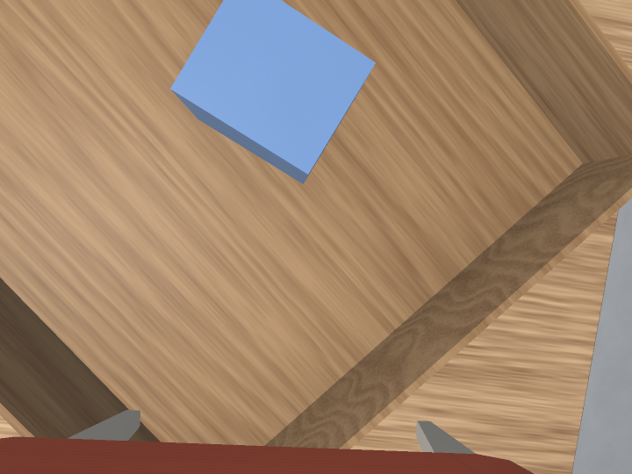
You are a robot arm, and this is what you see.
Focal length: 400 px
According to the camera on the gripper, do we move up or down to point at the tray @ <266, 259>?
(A) up
(B) down
(A) up
Compute the displacement from the fingertips to the block in the end-effector frame.
(A) 0.1 in to the left, then 3.9 in up, then 0.4 in forward
(B) 0.1 in to the left, then 3.9 in down, then 0.4 in forward
(A) 0.1 in to the left, then 3.9 in up, then 0.4 in forward
How far to the side of the end effector does the tray lie? In inches, please.
0.4 in to the left
How close are the fingertips to point <95, 181>, distance-wise?
(A) 4.4 in
(B) 7.4 in
(A) 4.4 in
